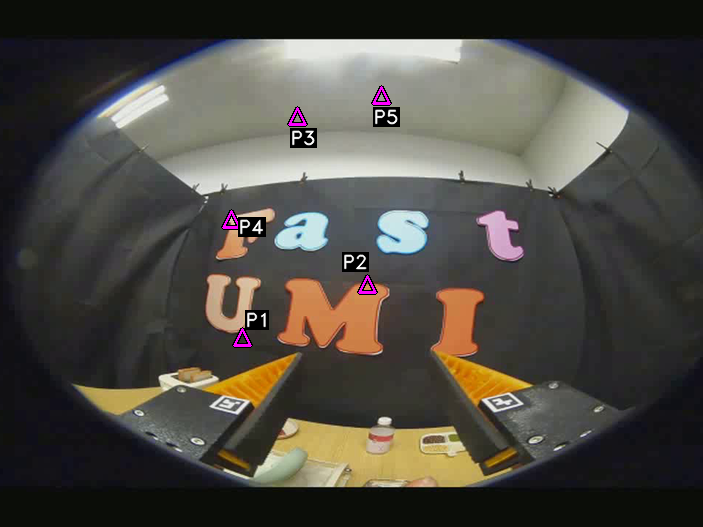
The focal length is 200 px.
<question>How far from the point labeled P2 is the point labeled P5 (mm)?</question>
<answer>about 1457 mm</answer>
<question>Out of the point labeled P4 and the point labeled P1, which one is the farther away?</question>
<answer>the point labeled P4</answer>
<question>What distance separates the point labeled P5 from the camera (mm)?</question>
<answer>about 1149 mm</answer>
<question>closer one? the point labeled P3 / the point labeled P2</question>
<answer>the point labeled P2</answer>
